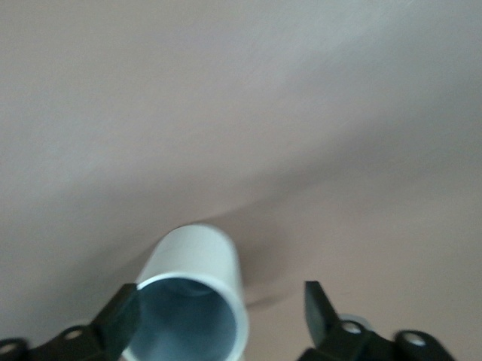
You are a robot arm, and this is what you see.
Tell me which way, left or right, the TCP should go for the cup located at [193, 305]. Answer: left
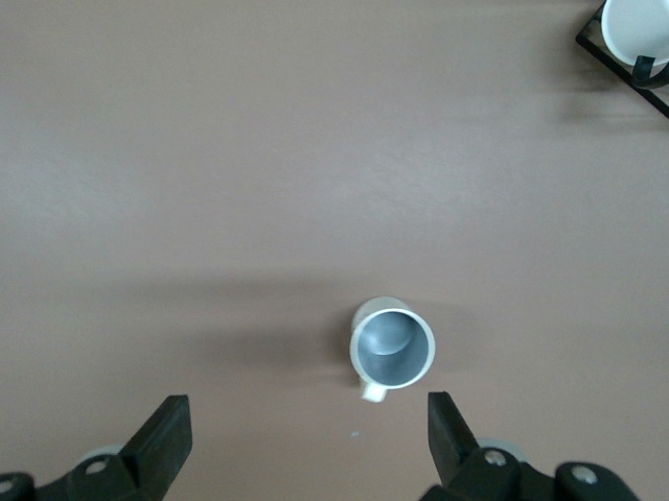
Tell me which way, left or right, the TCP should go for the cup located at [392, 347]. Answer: right
